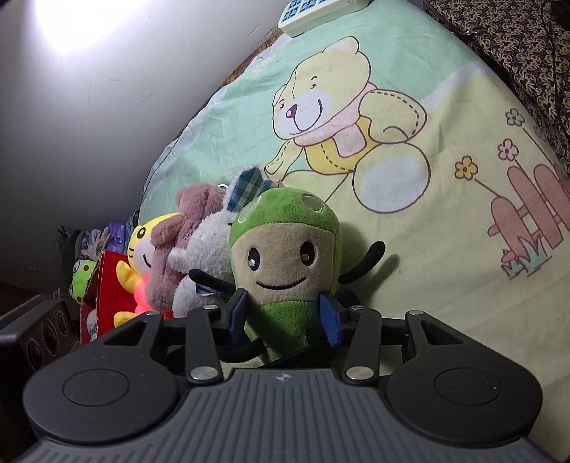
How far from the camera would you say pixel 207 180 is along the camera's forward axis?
0.395 meters

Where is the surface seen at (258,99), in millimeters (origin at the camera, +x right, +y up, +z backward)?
(-41, 203, -375)

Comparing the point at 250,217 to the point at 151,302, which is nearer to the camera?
the point at 250,217

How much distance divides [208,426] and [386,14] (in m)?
0.388

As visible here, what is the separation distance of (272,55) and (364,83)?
21.1cm

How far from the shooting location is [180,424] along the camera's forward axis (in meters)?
0.039

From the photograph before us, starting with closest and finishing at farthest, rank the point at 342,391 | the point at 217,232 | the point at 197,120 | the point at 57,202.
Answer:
the point at 342,391
the point at 217,232
the point at 197,120
the point at 57,202

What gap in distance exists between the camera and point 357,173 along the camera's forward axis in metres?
0.218

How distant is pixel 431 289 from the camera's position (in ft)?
0.498

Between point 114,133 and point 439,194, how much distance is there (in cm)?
76.8

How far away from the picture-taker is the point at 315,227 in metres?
0.139

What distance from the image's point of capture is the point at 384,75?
21.8 cm

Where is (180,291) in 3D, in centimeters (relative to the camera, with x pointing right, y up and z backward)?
(-10.2, -5.9, -24.2)

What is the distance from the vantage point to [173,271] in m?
0.270

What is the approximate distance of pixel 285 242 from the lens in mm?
136

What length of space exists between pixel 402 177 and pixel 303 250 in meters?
0.107

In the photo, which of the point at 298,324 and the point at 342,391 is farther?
the point at 298,324
